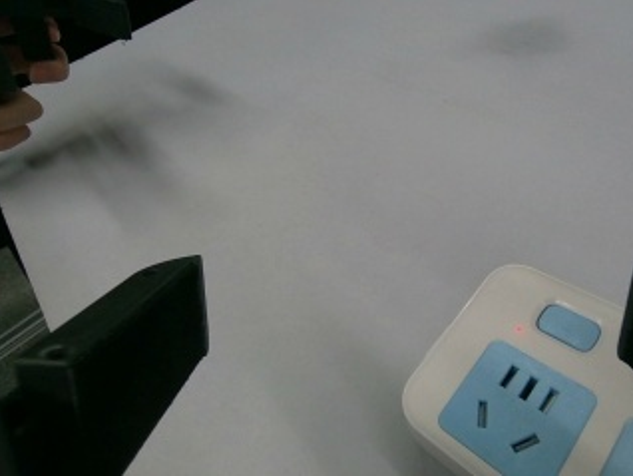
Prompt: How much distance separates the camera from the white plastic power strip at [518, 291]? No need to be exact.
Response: 6 in

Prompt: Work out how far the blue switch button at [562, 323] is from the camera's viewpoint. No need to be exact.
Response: 5 in

